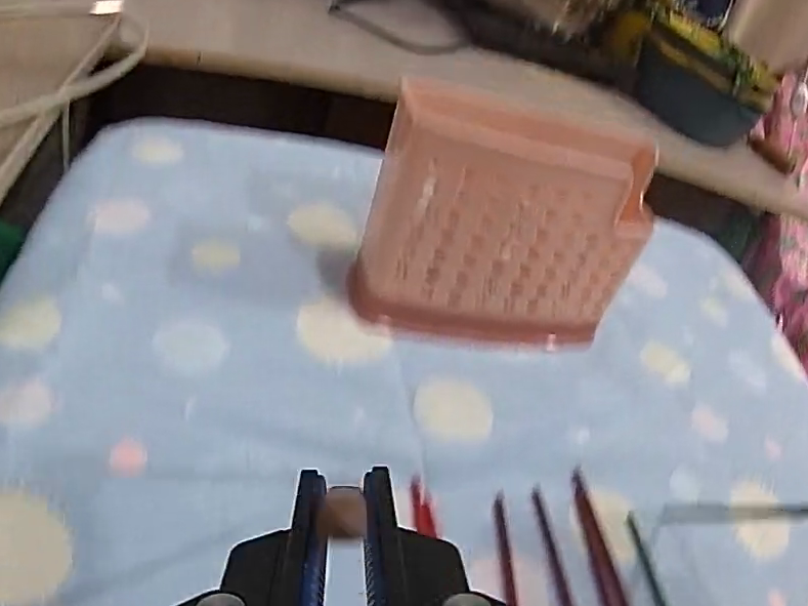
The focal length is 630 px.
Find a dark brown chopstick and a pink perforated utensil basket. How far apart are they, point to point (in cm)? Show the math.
Dark brown chopstick: at (555, 562), depth ≈ 30.7 cm
Pink perforated utensil basket: at (509, 224), depth ≈ 35.8 cm
Offset in the image plane ≈ 18.7 cm
Depth offset = 35.8 − 30.7 = 5.1 cm
Total distance = √(offset in the image plane² + depth offset²) = √(18.7² + 5.1²) = 19.4 cm
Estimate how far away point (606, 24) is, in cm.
83.4
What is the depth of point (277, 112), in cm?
69.4
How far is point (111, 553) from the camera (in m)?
0.262
